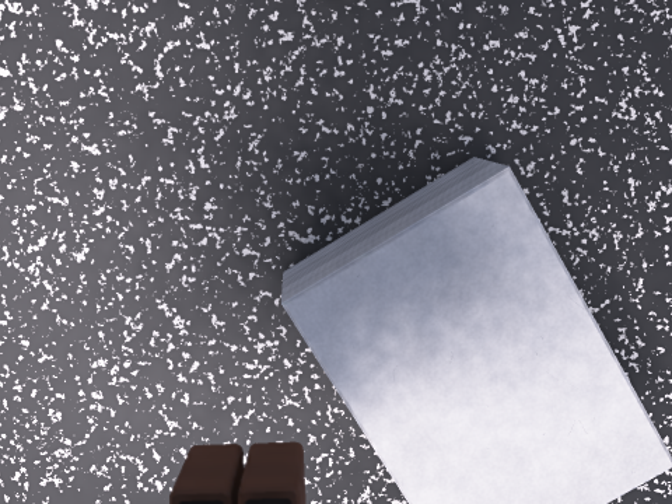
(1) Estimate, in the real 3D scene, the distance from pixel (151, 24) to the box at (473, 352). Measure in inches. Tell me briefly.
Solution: About 4.1 inches apart.
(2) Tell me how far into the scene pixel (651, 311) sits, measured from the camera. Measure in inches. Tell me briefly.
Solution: Maybe 7.7 inches.
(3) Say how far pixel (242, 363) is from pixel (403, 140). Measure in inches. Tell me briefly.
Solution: Straight line: 2.7 inches.
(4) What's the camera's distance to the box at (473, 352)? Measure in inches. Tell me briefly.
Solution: Its depth is about 6.4 inches.
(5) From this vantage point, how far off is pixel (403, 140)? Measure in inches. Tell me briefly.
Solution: Around 7.3 inches.
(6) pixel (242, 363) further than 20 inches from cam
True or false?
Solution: false
